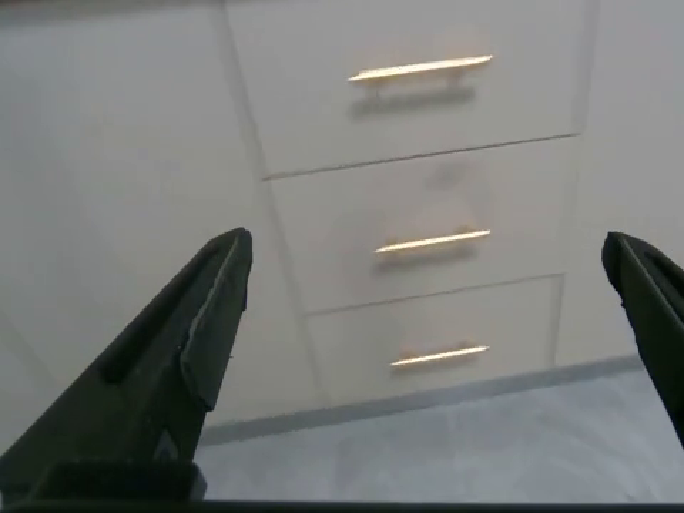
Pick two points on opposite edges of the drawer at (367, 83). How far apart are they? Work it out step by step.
True span: about 42.8 cm
Edge pixels: (246, 87), (585, 77)
Span in the image = sqrt((585 - 246)^2 + (87 - 77)^2) = 339 px
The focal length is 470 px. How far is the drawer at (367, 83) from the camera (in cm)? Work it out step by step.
Distance = focal length * true span / span in the image = 470 * 42.8 / 339 = 59.3 cm
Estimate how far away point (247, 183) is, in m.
0.606
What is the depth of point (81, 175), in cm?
56.6
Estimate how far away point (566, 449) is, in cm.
80.4
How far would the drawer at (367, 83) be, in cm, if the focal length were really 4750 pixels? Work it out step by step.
Distance = focal length * true span / span in the image = 4750 * 42.8 / 339 = 599.7 cm
